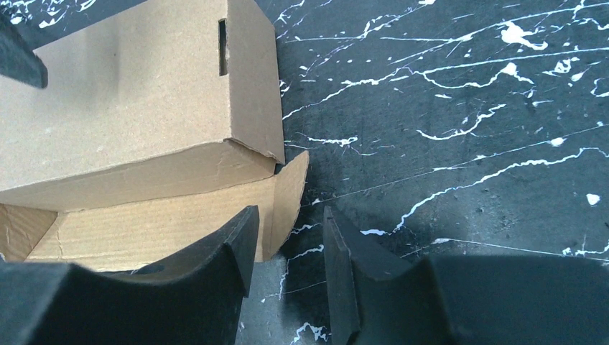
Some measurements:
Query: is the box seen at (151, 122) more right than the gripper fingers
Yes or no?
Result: no
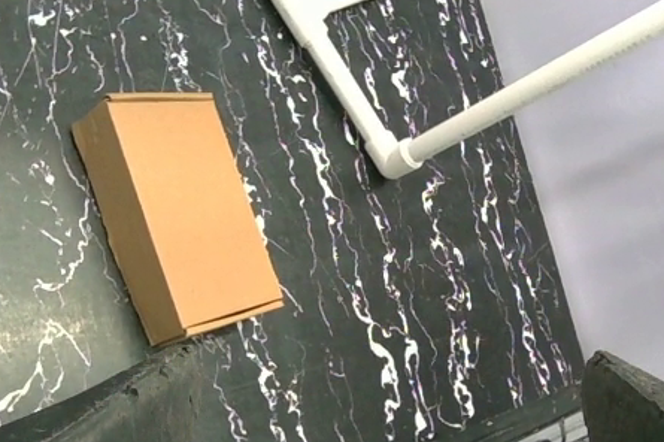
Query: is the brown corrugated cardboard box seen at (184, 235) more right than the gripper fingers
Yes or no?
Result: no
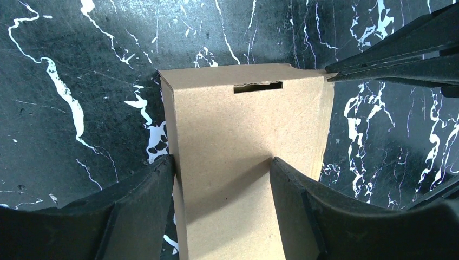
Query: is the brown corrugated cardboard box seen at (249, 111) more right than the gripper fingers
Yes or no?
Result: yes
